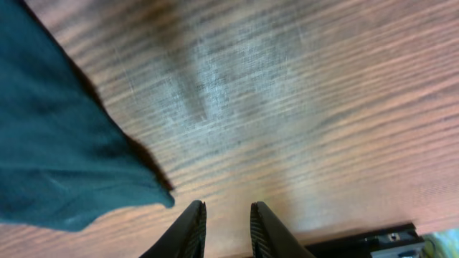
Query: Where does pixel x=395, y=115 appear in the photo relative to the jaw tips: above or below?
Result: Pixel x=395, y=115 appears above the jaw tips in the photo.
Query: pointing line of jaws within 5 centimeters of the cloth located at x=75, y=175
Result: nope
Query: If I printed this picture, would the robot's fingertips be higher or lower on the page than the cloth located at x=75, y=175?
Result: The robot's fingertips are lower in the picture.
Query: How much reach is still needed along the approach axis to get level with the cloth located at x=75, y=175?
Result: Roughly 24 millimeters ahead of the tips.
